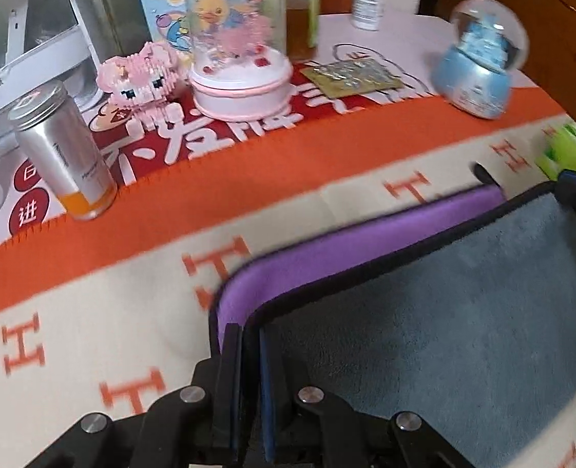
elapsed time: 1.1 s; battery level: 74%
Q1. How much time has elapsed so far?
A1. 1.1 s

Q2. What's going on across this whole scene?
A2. An orange and cream patterned cloth covers the surface, and a dark grey piece with black trim rests on it, partly covering a purple one. Small colourful ornaments, a silvery can and a pink bumpy object sit toward the back. Dark gripper parts are visible along the bottom edge.

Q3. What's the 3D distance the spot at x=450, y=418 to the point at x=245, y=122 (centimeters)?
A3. 29.6

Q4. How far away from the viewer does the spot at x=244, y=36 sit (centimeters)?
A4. 26.3

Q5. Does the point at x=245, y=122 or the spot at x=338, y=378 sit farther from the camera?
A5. point at x=245, y=122

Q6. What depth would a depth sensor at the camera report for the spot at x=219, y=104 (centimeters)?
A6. 28.3

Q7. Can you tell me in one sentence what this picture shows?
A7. A dark grey piece with black edging lies over a purple one on an orange and cream patterned cloth, with small decorative items and a metallic can along the far side.

